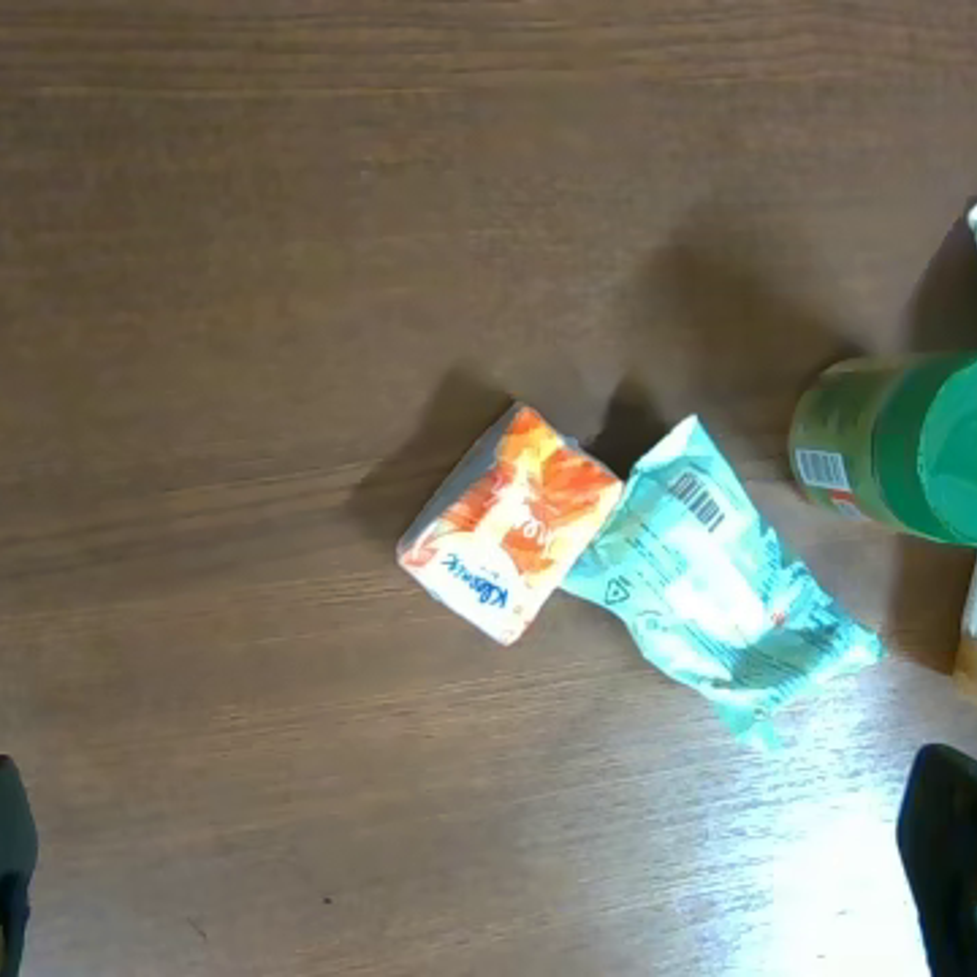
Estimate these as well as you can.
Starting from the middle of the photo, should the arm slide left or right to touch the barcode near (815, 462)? Right
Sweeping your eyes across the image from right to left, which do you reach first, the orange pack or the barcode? The barcode
